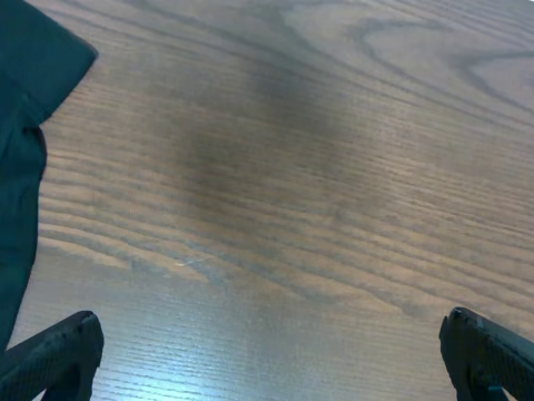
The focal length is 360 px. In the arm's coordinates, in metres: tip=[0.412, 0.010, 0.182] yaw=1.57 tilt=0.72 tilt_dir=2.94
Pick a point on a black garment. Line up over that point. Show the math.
Black garment: pixel (1, 62)
Where the gripper would land: (229, 303)
Offset right in the picture ≈ -0.192 m
Offset up in the picture ≈ 0.188 m
Picture right, in the arm's axes = (cos(yaw), sin(yaw)) = (cos(1.57), sin(1.57)) = (0.001, 1.000)
Picture up, in the arm's axes = (-sin(yaw), cos(yaw)) = (-1.000, 0.001)
Move = offset right × picture right + offset up × picture up = -0.192 × (0.001, 1.000) + 0.188 × (-1.000, 0.001) = (-0.188, -0.192) m
New position = tip + move = (0.412, 0.010) + (-0.188, -0.192) = (0.224, -0.182) m
Length of the move = √((-0.188)² + (-0.192)²) = 0.269 m
Already lined up (within 0.02 m)? 0.269 ≥ 0.02, so no
